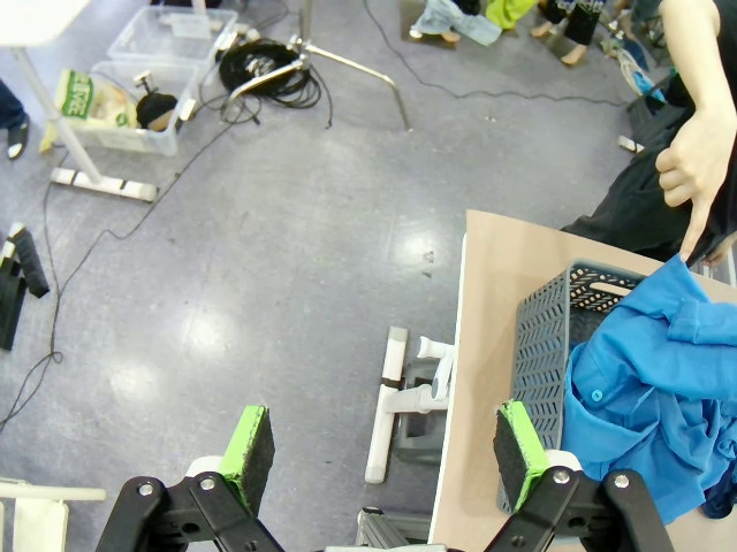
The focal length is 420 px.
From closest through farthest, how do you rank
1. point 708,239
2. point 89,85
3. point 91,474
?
point 708,239 < point 91,474 < point 89,85

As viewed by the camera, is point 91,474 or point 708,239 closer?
point 708,239

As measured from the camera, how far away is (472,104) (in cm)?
175.3

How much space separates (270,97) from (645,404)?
5.448 ft

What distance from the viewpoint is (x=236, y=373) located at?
1249mm

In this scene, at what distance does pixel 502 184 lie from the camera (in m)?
1.633

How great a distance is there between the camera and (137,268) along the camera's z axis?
1293 mm

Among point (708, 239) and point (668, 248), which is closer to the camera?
point (708, 239)

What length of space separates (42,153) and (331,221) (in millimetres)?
1332

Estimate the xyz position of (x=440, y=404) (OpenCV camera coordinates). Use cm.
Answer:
(15.4, 28.1, 87.5)

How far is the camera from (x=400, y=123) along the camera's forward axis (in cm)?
164.3

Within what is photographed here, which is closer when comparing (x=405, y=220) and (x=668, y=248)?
(x=668, y=248)

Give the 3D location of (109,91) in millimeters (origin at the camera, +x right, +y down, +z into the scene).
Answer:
(-1046, -742, 1339)

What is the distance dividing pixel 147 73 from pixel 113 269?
0.800m

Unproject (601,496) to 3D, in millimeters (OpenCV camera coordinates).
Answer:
(60, 57, 86)

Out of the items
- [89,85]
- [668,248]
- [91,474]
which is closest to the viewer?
[668,248]

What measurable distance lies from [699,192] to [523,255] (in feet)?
0.840

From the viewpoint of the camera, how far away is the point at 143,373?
1193 mm

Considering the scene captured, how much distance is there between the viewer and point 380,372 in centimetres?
132.1

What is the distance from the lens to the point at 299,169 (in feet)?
4.925

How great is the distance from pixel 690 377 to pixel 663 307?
7.4cm

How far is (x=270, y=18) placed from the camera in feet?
5.743

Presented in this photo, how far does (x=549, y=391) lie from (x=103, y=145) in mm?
1737
